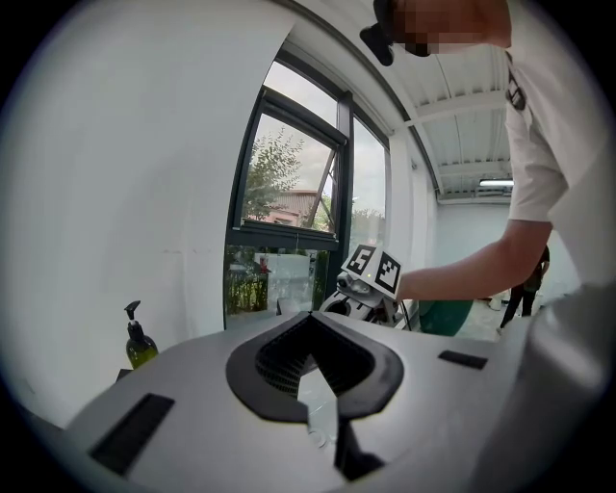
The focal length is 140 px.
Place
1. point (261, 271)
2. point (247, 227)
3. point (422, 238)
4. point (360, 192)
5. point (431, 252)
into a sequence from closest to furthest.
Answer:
1. point (247, 227)
2. point (261, 271)
3. point (360, 192)
4. point (422, 238)
5. point (431, 252)

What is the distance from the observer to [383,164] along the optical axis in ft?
5.597

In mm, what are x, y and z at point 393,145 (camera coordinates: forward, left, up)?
(1463, -1039, 1223)

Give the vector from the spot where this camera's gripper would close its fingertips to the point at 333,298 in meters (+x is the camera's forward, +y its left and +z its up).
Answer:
(0.157, -0.038, -0.051)

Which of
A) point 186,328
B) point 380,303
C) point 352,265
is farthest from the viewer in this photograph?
point 186,328

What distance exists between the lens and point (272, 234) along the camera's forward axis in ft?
2.348

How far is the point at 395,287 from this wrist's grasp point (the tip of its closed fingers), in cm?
15.8

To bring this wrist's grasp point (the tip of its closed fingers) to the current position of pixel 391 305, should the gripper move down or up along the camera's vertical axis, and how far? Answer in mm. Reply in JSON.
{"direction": "down", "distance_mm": 43}

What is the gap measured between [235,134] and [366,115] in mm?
1712

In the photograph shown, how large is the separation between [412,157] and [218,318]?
114.11 inches

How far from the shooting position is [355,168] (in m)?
1.327

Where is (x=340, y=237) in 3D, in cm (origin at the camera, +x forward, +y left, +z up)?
(101.9, -21.7, 4.6)

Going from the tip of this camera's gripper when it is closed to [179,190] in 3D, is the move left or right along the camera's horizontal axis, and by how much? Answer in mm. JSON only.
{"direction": "left", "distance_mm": 323}

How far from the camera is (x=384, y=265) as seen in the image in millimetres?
203

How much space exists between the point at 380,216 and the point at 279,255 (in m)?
1.413

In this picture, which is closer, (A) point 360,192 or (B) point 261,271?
(B) point 261,271

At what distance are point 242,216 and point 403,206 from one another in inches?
61.09

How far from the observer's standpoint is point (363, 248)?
24.7 cm

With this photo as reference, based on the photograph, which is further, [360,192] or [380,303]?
[360,192]

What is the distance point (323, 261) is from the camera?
1117 millimetres

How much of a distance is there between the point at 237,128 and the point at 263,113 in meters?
0.579

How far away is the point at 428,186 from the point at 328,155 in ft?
8.605

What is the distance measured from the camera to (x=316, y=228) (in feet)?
3.284

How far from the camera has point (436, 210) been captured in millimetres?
2964

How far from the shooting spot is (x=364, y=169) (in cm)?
142.6

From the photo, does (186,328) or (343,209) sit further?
(343,209)

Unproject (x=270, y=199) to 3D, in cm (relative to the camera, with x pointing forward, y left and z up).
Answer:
(79.3, 22.1, 25.1)
